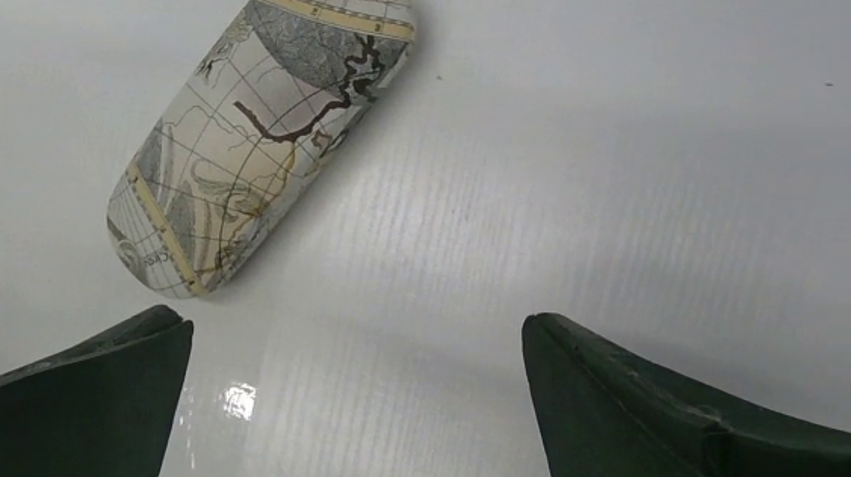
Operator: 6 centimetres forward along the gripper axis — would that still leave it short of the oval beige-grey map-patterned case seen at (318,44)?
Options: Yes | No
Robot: Yes
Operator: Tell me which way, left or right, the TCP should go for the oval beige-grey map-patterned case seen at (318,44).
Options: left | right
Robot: left
